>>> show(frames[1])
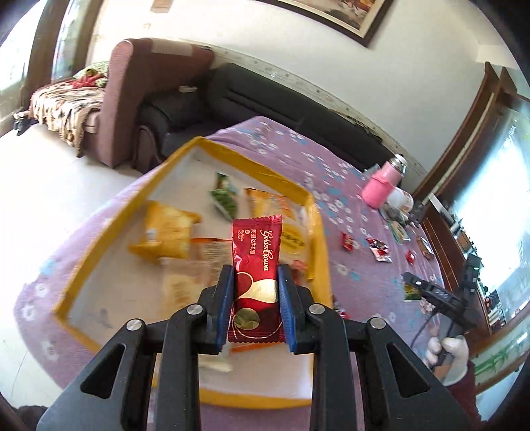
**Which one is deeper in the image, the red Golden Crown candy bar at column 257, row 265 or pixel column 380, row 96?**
pixel column 380, row 96

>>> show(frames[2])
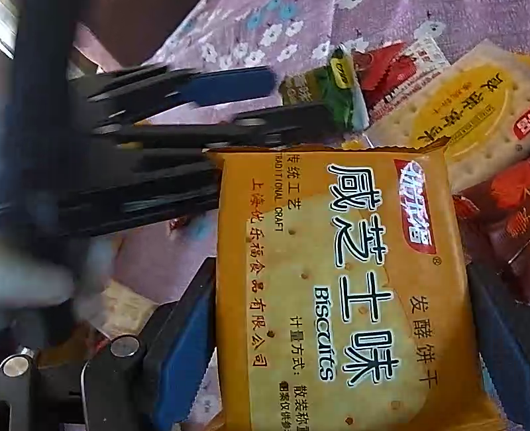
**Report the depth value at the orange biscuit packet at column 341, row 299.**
97 millimetres

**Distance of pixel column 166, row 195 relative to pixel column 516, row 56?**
161 millimetres

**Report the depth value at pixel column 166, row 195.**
139 millimetres

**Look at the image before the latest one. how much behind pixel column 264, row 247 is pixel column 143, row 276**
38 millimetres

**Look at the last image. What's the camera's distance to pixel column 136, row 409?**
67 millimetres

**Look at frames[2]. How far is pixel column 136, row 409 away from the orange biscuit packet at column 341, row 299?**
54 millimetres

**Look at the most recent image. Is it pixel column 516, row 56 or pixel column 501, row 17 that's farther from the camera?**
pixel column 501, row 17

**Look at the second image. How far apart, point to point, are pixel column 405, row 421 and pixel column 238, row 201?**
70 millimetres

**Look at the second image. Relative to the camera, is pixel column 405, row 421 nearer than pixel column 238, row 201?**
yep

